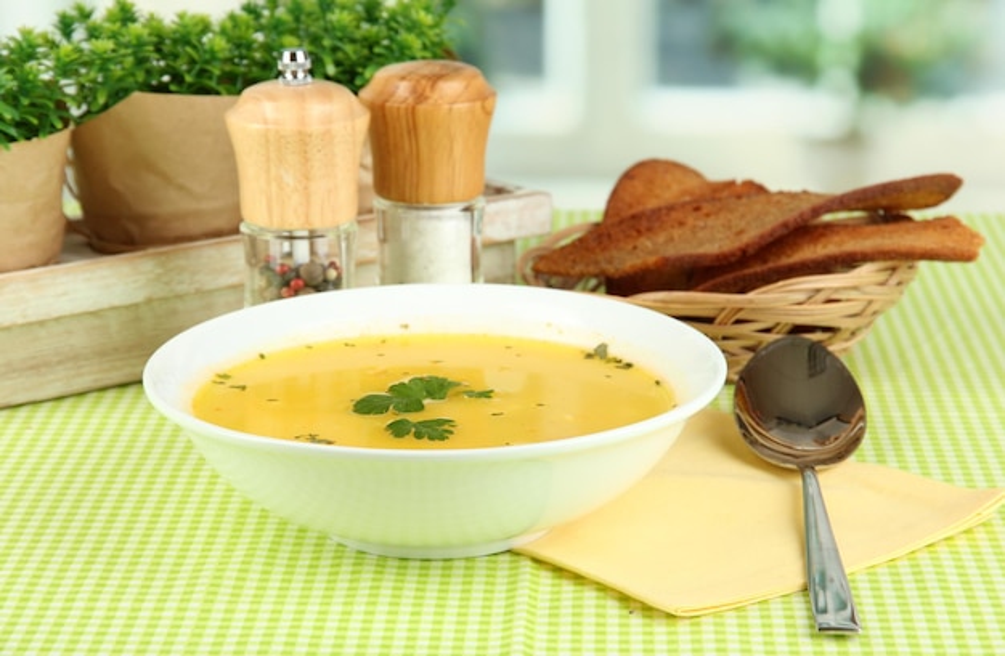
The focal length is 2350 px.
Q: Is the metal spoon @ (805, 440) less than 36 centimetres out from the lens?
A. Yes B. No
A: B
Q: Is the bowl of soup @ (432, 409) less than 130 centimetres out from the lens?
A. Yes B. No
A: A
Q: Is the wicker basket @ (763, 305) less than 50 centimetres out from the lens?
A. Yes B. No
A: B
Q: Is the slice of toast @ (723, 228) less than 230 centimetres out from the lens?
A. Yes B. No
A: A
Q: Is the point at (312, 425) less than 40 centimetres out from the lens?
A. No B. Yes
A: A
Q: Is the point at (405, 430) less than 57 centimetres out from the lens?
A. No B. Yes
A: A
